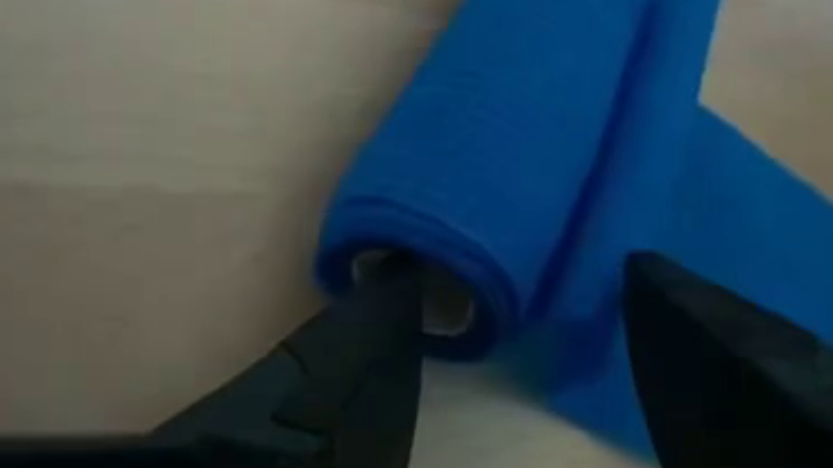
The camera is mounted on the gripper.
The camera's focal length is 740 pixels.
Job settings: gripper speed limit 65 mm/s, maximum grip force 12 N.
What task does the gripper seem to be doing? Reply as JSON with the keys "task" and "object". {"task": "rolling up or unrolling", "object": "roll of sheet material"}
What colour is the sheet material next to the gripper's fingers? Blue
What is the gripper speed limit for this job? 65 mm/s
the flat strip at (788,263) less than 7.4 centimetres from the end effector fingertips No
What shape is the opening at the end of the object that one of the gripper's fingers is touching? Roughly round
